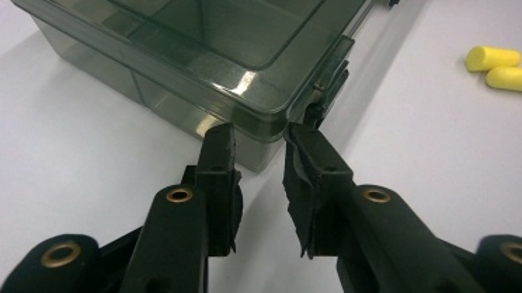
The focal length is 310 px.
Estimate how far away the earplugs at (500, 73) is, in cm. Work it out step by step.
True size ≈ 2.1 cm
Opposite edges: (499, 89), (504, 49)
Apparent size = sqrt((504 - 499)^2 + (89 - 49)^2) = 40 px
Distance from the camera = focal length * true size / apparent size = 310 * 2.1 / 40 = 16.3 cm
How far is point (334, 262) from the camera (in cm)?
11.7
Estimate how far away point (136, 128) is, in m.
0.142
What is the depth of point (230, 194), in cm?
7.8
